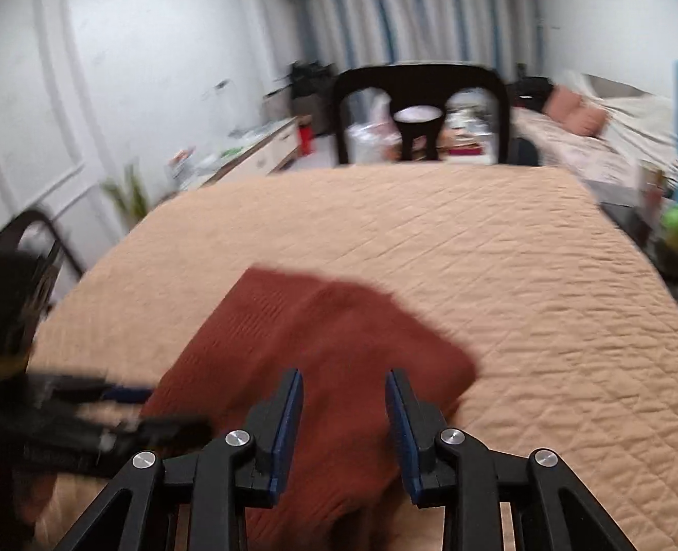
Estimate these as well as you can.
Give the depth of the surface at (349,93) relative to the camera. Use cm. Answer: approximately 57.0 centimeters
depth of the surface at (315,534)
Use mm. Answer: approximately 97 millimeters
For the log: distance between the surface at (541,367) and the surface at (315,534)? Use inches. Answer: approximately 6.7 inches
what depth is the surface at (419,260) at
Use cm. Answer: approximately 28.0 centimeters
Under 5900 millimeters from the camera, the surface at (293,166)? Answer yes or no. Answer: yes
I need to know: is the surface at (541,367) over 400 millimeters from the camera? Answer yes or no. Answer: no
